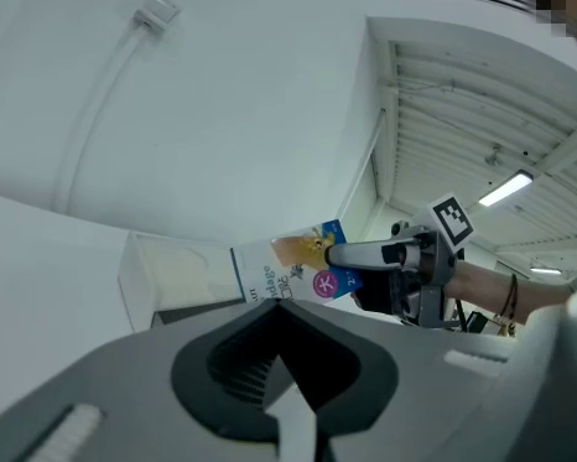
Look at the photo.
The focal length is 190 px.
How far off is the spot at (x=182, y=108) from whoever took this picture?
around 38.5 cm

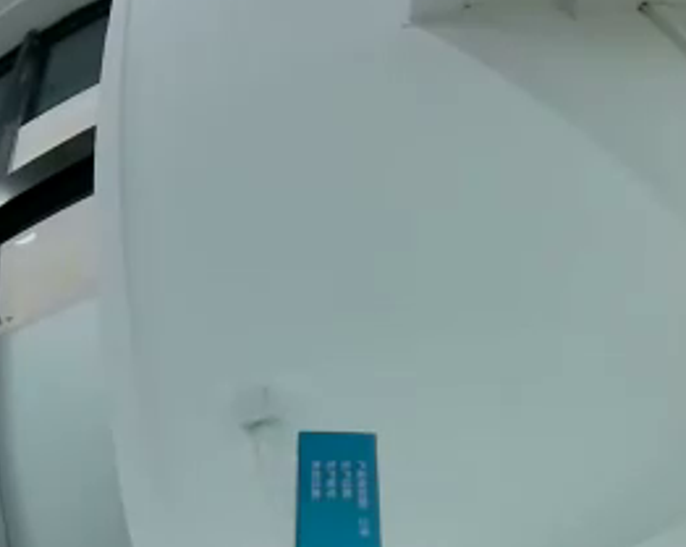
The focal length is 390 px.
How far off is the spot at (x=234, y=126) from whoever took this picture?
around 123.1 cm

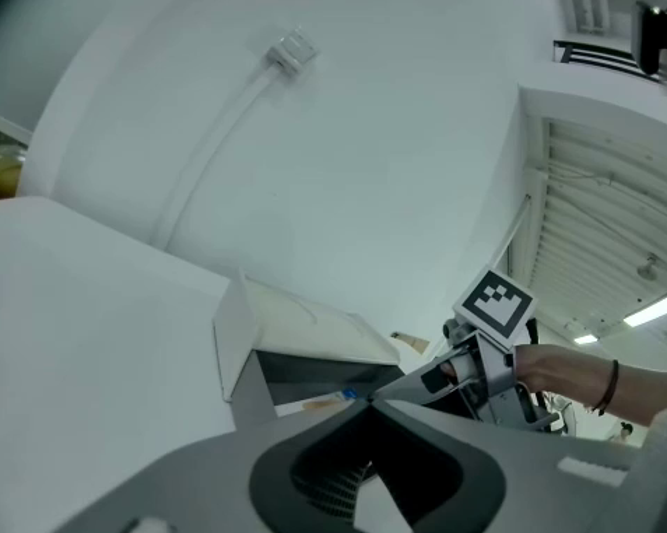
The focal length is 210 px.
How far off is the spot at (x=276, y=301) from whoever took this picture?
around 27.1 cm

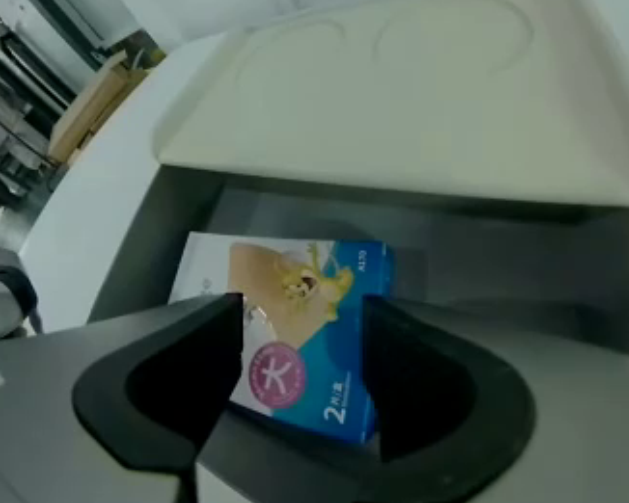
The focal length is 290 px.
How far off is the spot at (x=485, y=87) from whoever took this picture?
around 9.2 cm

